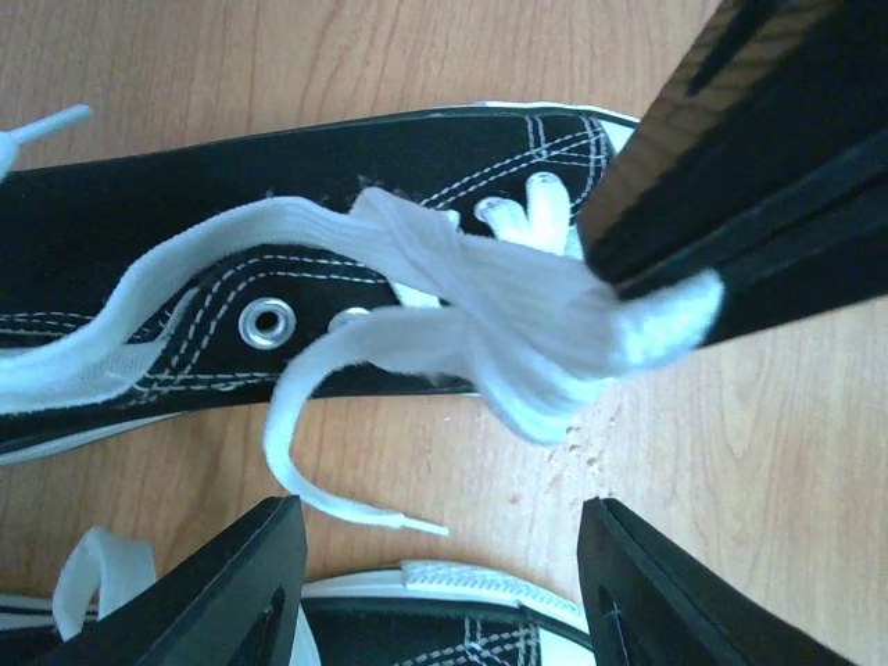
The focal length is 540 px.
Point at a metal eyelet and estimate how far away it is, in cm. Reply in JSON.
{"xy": [267, 325], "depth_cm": 11.8}
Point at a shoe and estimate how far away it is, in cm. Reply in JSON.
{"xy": [414, 613], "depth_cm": 13.5}
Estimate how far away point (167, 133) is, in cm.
15.6
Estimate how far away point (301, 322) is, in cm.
12.0
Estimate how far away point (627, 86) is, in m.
0.207
